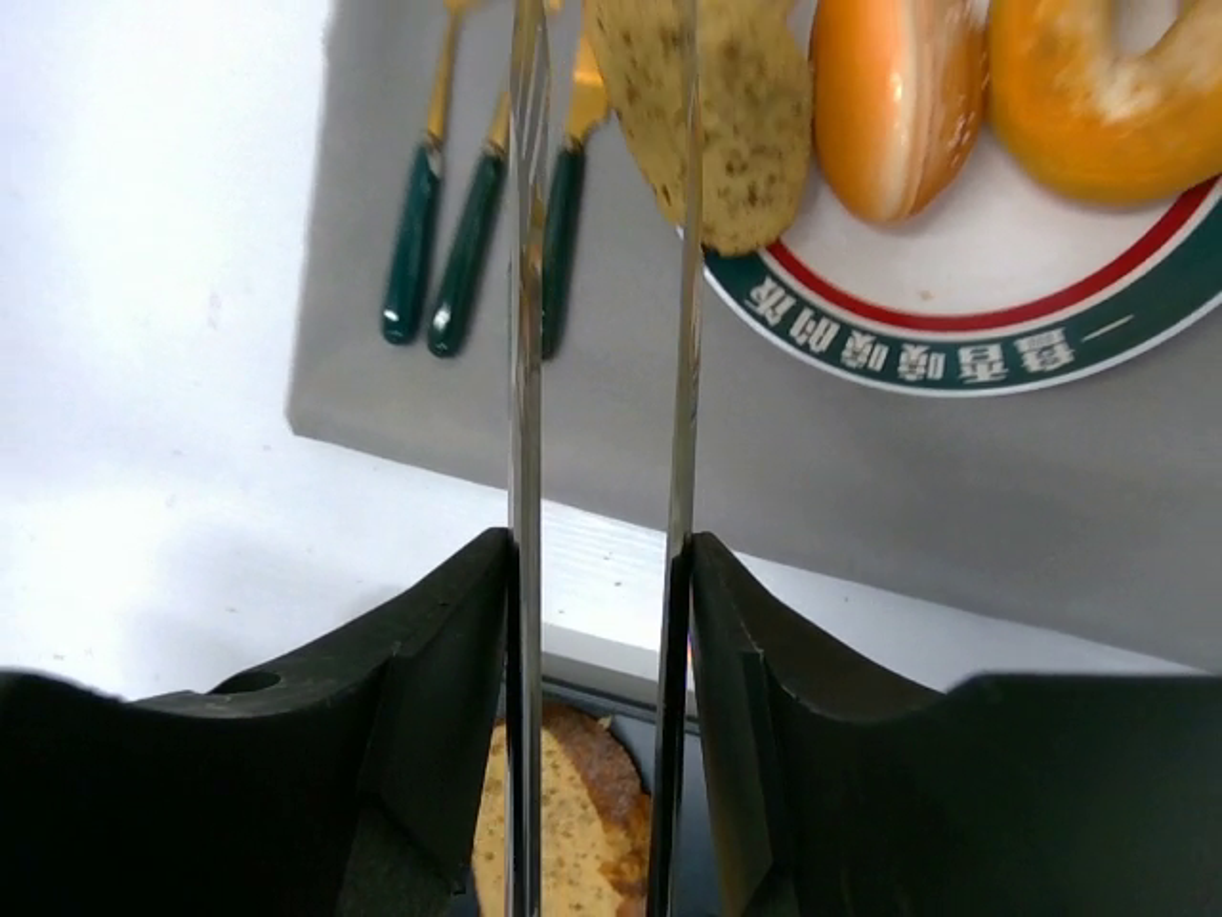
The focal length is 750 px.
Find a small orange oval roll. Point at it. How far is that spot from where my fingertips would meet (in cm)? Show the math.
Where the fingertips would meet: pixel (598, 549), depth ≈ 14.9 cm
Small orange oval roll: pixel (898, 65), depth ≈ 19.7 cm
Ahead = object depth - fingertip depth = 19.7 - 14.9 = 4.8 cm
Right of the fingertips ≈ 7.8 cm
Down from the fingertips ≈ -12.2 cm
Distance = √(ahead² + right² + down²) = √(4.8² + 7.8² + (-12.2)²) = 15.3 cm
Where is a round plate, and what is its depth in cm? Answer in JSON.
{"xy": [1012, 287], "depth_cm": 24.0}
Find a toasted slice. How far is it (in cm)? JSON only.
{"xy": [596, 803], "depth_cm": 29.4}
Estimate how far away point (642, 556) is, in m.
0.304
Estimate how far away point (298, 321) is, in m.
0.330
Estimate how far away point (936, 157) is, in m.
0.207
